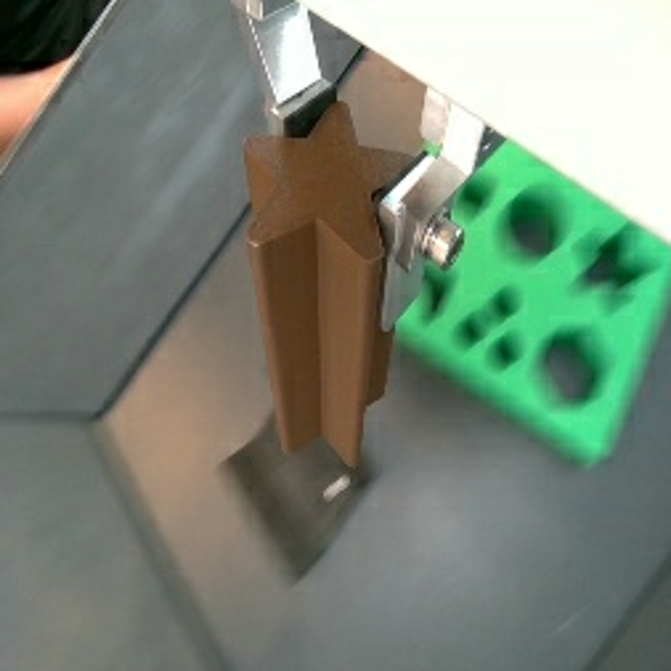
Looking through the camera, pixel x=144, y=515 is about 19.2in away.
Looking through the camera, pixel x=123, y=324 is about 19.9in away.
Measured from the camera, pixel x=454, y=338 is 15.0in away.
